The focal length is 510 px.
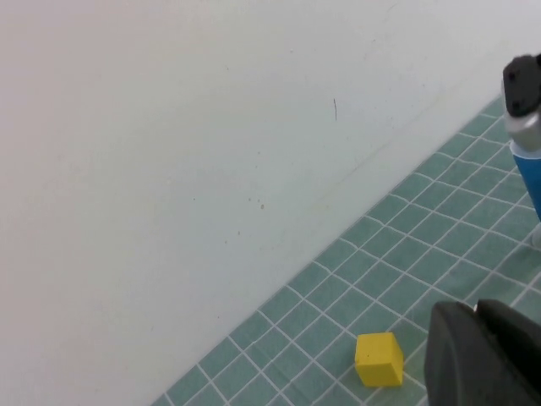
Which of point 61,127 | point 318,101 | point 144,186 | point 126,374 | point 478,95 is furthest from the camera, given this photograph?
point 478,95

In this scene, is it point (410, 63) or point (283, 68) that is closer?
point (283, 68)

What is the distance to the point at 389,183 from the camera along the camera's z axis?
0.737 metres

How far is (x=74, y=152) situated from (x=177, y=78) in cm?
12.6

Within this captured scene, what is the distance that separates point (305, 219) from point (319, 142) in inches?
4.01

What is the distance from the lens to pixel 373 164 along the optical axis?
0.711 meters

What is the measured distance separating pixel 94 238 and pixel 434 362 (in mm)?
470

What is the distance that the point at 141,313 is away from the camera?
1.905 ft

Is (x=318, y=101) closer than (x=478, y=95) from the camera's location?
Yes

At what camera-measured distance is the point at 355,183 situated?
0.703 metres

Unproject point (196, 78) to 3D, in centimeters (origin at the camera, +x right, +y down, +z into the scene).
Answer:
(-7.9, -13.5, 54.1)

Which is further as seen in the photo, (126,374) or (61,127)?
(126,374)

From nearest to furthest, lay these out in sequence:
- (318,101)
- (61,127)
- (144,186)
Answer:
(61,127) < (144,186) < (318,101)

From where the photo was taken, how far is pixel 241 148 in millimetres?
593

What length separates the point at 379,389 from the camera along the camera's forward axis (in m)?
0.496

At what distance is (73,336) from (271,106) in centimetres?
33.2

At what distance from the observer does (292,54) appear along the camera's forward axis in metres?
0.595

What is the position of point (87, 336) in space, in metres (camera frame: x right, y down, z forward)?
(-0.197, 0.138, 0.554)

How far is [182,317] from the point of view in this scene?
61.1cm

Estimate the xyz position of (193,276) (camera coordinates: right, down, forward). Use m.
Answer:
(-0.091, 0.081, 0.605)

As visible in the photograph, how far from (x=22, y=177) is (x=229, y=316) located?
0.296 m

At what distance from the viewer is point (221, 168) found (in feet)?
1.922

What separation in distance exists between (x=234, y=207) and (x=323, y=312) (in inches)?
6.42
